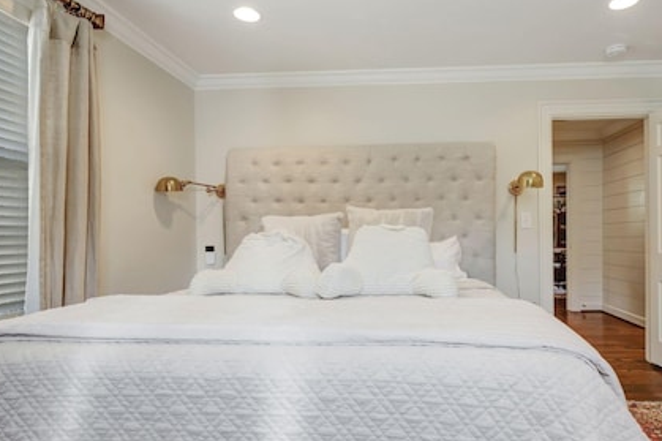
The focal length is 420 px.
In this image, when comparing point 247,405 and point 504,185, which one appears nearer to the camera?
point 247,405

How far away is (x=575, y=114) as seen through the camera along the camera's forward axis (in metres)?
3.00

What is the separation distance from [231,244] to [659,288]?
10.6 ft

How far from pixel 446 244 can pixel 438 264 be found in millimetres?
197

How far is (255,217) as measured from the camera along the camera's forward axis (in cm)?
339

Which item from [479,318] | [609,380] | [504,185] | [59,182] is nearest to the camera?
[609,380]

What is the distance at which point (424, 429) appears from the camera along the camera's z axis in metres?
1.08

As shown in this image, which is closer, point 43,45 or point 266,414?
point 266,414

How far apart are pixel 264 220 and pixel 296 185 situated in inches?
16.6

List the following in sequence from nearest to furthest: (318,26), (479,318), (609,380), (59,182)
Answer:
(609,380) < (479,318) < (59,182) < (318,26)

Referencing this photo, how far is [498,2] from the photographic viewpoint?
2.24 m

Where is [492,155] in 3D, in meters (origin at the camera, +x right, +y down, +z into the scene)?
(1.22, -0.48, 3.03)

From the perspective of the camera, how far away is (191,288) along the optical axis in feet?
7.42

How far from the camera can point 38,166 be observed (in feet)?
6.91

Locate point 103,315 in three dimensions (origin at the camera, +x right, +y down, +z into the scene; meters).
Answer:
(-0.76, 0.32, 1.53)

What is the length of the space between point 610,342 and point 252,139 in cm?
367

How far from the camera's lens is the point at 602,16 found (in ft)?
7.59

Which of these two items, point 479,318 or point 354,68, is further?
point 354,68

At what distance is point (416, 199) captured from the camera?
311cm

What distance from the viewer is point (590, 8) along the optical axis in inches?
88.1

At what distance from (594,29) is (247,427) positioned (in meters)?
2.87

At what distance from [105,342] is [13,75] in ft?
4.90

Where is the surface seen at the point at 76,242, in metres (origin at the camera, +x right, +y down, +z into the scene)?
(-1.22, 0.11, 2.23)
